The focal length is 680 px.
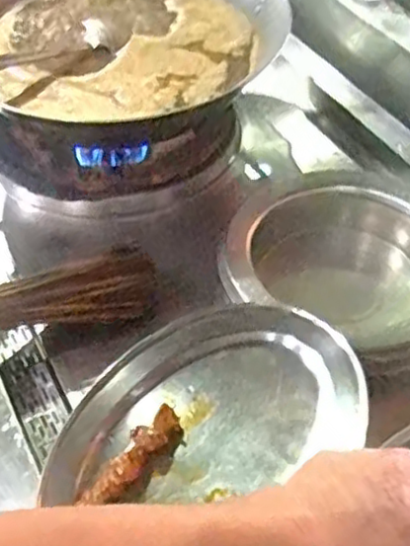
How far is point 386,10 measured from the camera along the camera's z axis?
3.607ft

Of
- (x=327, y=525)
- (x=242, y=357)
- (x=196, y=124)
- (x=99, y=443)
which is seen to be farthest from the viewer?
(x=196, y=124)

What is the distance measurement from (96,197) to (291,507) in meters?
0.624

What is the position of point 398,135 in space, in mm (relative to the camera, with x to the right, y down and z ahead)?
(282, -199, 1050)

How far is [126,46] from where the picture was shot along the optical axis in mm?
981

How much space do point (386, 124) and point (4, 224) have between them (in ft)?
1.914

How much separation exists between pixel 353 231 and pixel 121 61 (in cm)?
38.6

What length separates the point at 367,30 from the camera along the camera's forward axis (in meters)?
1.130

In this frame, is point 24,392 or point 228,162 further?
point 228,162

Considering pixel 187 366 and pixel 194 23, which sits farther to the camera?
pixel 194 23

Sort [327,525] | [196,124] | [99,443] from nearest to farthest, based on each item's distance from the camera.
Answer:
[327,525]
[99,443]
[196,124]

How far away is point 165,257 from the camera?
88.1cm

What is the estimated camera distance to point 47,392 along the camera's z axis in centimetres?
75.9

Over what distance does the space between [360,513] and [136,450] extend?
1.007 feet

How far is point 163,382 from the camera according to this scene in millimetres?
719

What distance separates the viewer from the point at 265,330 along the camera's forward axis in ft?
2.453

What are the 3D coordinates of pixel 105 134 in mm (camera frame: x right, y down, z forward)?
(-121, -166, 832)

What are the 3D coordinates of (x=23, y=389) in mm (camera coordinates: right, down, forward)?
(-207, 133, 761)

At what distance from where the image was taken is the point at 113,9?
1.042 metres

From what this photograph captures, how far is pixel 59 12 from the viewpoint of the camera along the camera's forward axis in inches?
40.52

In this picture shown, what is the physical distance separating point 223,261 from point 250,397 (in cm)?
19.8

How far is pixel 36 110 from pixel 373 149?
1.657ft

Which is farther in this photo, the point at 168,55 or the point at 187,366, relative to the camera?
the point at 168,55
